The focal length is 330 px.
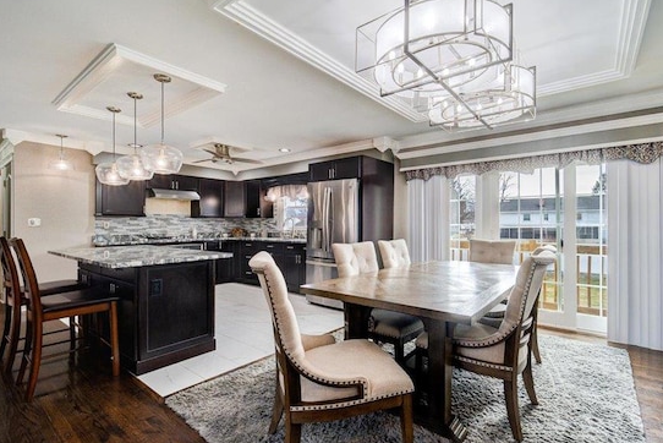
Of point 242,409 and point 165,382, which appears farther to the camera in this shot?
point 165,382

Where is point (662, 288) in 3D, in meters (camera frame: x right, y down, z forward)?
(3.13, 0.63, 2.93)

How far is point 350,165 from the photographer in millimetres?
4792

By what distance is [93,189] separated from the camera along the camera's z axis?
5497 mm

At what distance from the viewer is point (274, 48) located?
2479 mm

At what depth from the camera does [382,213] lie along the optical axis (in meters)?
4.82

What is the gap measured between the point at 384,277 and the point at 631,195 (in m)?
2.71

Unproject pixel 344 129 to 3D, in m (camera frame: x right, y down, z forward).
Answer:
(0.19, -1.22, 4.44)

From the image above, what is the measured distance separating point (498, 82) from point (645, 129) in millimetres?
2329

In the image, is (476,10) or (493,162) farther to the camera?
(493,162)

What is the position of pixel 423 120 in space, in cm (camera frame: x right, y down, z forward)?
(112, -120, 394)

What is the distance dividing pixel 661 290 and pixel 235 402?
385cm

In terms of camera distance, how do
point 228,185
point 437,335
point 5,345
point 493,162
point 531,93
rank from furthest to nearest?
point 228,185, point 493,162, point 5,345, point 531,93, point 437,335

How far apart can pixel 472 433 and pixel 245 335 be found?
2.43 metres

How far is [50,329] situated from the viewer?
12.8 feet

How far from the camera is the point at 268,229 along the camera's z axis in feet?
24.2

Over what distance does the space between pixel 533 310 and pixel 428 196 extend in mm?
2610

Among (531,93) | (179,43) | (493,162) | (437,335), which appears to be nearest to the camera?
(437,335)

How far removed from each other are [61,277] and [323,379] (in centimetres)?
539

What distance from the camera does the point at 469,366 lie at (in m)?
1.84

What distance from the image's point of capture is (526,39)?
223cm

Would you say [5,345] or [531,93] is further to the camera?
[5,345]

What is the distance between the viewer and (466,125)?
2.42 m
